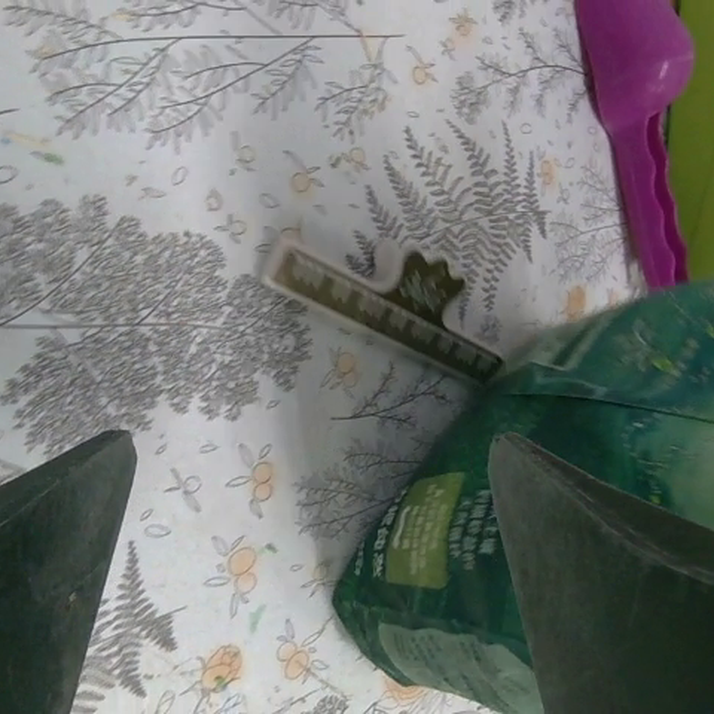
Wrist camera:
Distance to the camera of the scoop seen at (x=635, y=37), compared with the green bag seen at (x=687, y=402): farther.
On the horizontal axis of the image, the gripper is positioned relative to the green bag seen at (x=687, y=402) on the left.
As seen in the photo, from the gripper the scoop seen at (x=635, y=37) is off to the right.
